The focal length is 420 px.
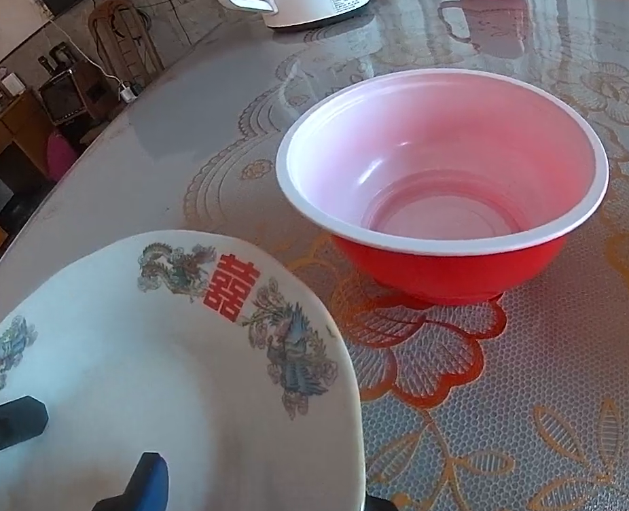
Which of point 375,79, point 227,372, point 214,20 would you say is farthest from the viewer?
point 214,20

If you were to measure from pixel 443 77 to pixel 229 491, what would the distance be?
0.606ft

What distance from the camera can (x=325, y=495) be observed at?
85 millimetres

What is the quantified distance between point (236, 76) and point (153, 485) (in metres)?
0.395

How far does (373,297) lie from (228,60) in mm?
392

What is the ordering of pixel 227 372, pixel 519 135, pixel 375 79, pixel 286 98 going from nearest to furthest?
pixel 227 372, pixel 519 135, pixel 375 79, pixel 286 98

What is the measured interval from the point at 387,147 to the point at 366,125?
13mm

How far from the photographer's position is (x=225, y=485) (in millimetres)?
115

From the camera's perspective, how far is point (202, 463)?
0.123 m

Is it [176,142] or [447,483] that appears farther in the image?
[176,142]

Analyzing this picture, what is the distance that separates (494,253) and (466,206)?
0.091 meters

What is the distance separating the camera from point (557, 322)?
135 millimetres

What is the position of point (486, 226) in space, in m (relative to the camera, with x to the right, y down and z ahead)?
(0.075, -0.016, 0.172)

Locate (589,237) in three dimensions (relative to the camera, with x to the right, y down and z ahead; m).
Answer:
(0.122, -0.016, 0.157)

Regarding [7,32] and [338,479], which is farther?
[7,32]

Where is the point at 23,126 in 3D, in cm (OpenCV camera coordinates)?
(-181.1, -97.6, 217.1)

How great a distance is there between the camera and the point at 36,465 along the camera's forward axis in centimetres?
13.8

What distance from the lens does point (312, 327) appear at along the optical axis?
0.113m

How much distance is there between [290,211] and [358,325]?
8.1 cm

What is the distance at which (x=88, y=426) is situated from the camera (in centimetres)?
14.6

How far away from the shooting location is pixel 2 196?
7.584 feet

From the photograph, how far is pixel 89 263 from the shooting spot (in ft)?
0.532
